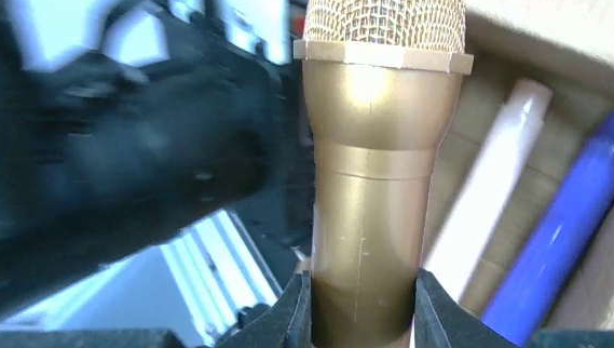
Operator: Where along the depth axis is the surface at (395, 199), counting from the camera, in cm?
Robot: 10.9cm
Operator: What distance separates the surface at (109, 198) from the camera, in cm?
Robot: 14.4cm
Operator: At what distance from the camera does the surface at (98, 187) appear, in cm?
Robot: 14.1cm
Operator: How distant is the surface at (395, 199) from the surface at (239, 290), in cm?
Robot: 42.0cm
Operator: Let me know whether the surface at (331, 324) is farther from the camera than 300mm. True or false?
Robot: False
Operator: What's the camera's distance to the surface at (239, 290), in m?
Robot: 0.503m
